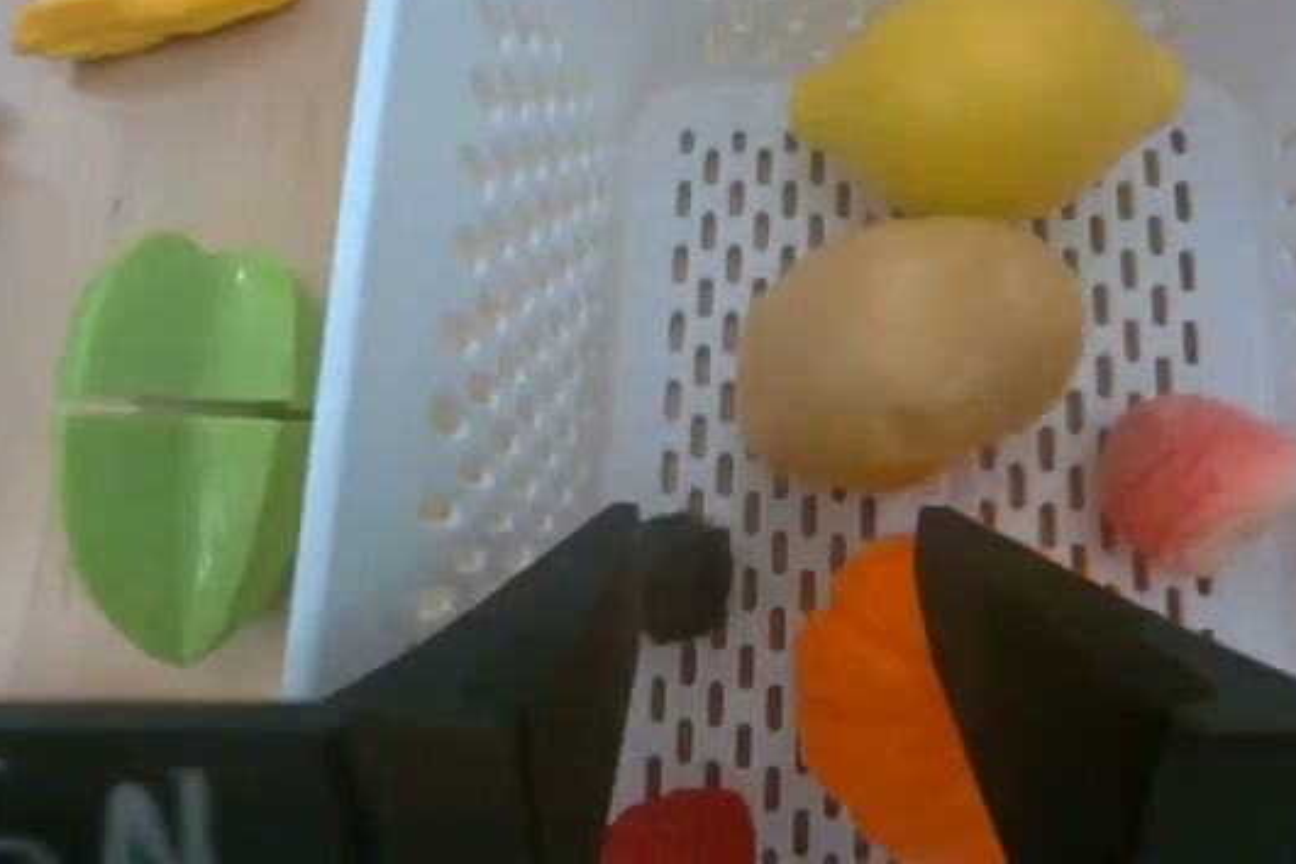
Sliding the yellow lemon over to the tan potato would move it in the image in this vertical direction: down.
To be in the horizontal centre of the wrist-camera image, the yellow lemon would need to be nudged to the left.
